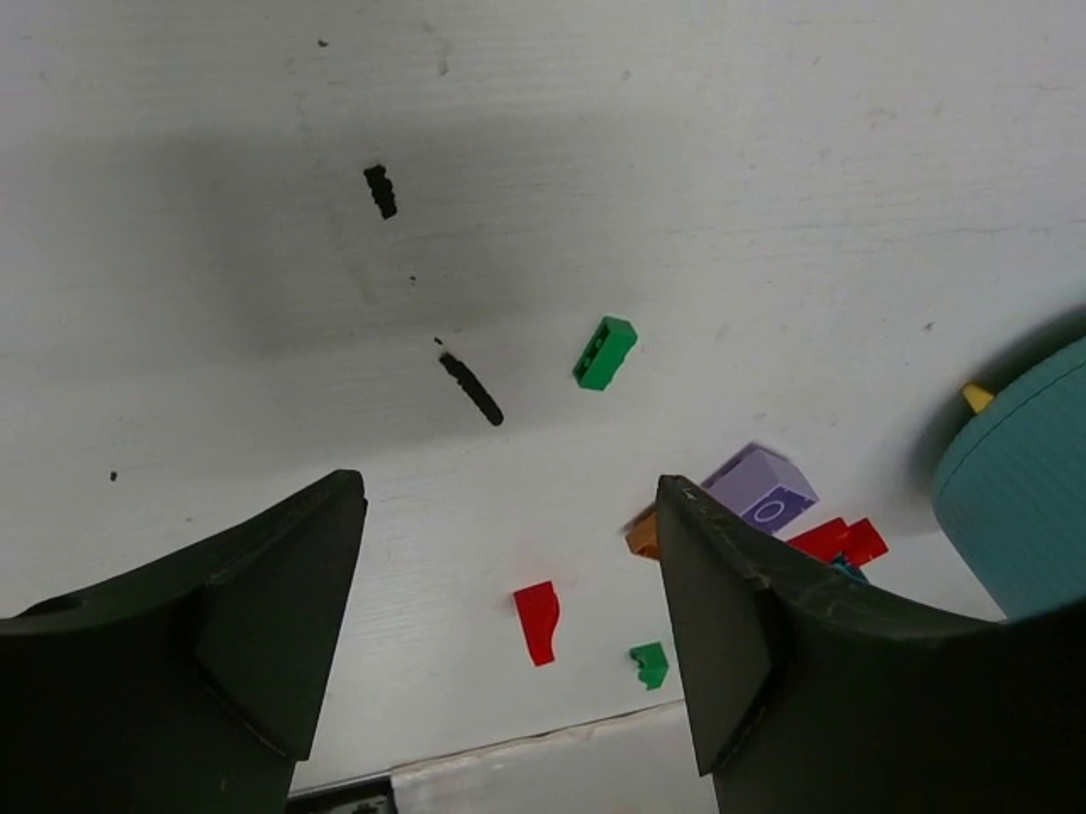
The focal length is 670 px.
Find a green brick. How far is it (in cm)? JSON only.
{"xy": [604, 353], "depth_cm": 21.1}
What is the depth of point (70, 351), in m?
0.17
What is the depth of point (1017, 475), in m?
0.26
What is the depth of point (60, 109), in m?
0.13
